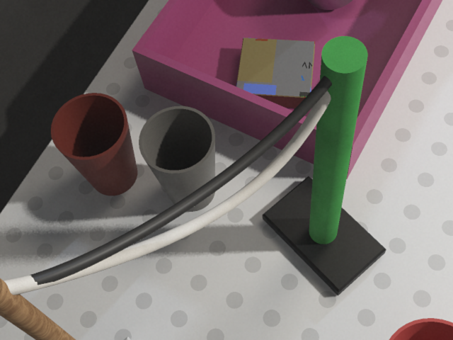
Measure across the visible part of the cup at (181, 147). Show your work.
True size ≈ 7.1 cm
Edge pixels: (150, 168), (212, 127)
Size in pixels = √((212 − 150)² + (168 − 127)²) = 74 px
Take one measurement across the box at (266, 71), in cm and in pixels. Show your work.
True size ≈ 8.3 cm
Edge pixels: (239, 69), (312, 75)
Size in pixels = √((312 − 239)² + (75 − 69)²) = 73 px
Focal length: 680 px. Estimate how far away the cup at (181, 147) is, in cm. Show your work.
Depth = focal length × true size ÷ size in pixels = 680 × 7.1 ÷ 74 = 65.2 cm
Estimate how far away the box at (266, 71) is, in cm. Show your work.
Depth = focal length × true size ÷ size in pixels = 680 × 8.3 ÷ 73 = 77.3 cm
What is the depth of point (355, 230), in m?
0.684
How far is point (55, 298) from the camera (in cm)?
69.4
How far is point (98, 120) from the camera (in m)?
0.708
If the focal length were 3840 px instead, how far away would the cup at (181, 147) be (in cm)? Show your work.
Depth = focal length × true size ÷ size in pixels = 3840 × 7.1 ÷ 74 = 368.4 cm
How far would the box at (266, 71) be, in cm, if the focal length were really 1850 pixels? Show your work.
Depth = focal length × true size ÷ size in pixels = 1850 × 8.3 ÷ 73 = 210.3 cm
